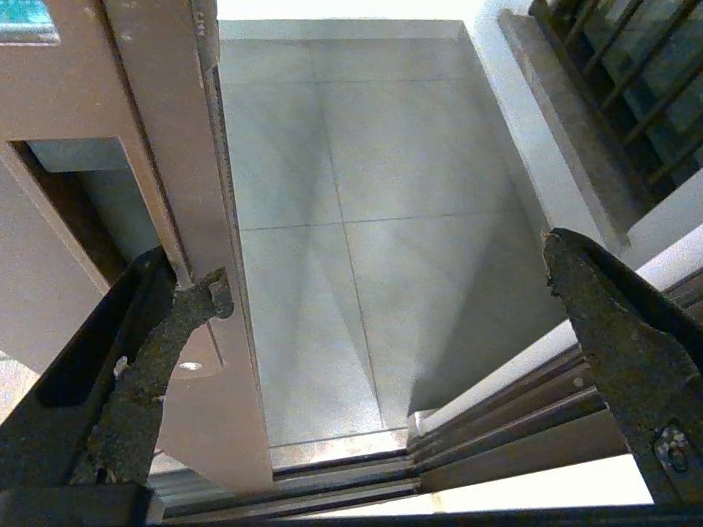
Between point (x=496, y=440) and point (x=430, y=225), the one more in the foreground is point (x=496, y=440).
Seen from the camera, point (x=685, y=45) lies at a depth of 1.06 m.
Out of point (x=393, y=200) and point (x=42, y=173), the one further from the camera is point (x=393, y=200).
